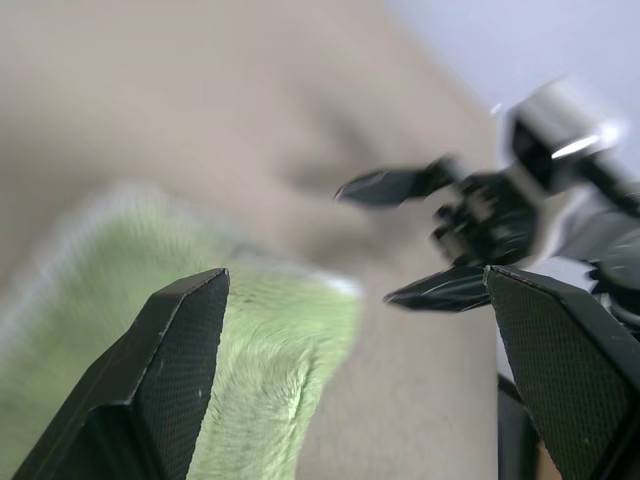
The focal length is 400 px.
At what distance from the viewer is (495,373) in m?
0.33

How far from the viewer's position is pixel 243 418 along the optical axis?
0.604 ft

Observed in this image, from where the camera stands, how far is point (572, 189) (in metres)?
0.21

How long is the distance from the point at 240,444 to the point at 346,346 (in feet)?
0.29

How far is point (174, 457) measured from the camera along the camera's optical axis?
67 millimetres

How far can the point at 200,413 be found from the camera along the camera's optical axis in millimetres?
81

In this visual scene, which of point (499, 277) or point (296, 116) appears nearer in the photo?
point (499, 277)

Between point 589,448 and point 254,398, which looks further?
point 254,398

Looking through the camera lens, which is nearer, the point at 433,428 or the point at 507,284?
the point at 507,284

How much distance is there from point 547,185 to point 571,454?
0.17 m

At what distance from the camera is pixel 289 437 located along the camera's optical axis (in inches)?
7.74

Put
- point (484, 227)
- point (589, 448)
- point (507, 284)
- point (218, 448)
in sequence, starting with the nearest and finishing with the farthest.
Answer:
point (589, 448) < point (507, 284) < point (218, 448) < point (484, 227)

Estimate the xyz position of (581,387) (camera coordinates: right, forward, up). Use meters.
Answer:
(0.044, 0.066, -0.025)

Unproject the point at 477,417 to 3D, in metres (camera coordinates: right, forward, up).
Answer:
(0.117, 0.292, -0.132)

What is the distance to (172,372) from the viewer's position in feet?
0.22

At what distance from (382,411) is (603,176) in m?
0.18

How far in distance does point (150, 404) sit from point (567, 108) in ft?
0.68

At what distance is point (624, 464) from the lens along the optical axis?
5.9 centimetres

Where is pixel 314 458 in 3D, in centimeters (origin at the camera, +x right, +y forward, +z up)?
(-0.3, 20.1, -11.2)

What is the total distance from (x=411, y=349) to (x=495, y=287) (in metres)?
0.19

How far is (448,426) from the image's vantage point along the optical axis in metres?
0.27

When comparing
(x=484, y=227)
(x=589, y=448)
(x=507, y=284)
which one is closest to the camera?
(x=589, y=448)

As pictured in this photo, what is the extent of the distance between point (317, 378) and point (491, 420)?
167 mm
